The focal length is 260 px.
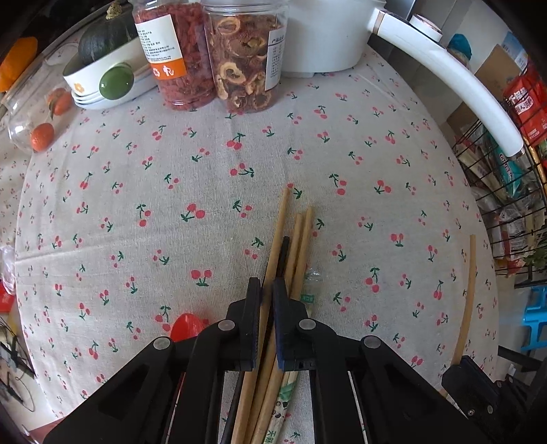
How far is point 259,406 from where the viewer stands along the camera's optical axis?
104 mm

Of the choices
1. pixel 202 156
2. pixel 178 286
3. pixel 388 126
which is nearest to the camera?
pixel 178 286

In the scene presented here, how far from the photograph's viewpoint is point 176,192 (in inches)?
5.65

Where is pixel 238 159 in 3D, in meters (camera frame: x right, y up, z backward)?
(-0.022, 0.054, -0.153)

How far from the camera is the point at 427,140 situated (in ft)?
0.575

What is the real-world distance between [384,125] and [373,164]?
0.061 metres

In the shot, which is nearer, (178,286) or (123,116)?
(178,286)

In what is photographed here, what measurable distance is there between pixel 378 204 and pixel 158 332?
7.49 inches

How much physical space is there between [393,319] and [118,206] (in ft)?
0.761

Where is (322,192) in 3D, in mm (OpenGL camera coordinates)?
(41, 29, -150)

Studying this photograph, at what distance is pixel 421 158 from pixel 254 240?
0.626ft

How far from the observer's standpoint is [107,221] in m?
0.134

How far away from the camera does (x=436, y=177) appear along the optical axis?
163mm

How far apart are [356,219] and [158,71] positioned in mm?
198

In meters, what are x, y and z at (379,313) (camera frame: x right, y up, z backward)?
(0.083, -0.060, -0.130)

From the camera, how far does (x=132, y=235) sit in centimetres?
13.4

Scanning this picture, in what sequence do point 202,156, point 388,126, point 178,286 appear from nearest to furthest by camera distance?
point 178,286, point 202,156, point 388,126

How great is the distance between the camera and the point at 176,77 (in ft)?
0.406

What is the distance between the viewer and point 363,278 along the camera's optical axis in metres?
0.136

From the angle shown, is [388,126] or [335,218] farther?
[388,126]

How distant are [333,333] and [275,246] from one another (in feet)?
0.256

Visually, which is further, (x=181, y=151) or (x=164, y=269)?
(x=181, y=151)

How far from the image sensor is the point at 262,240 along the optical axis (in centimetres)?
13.9
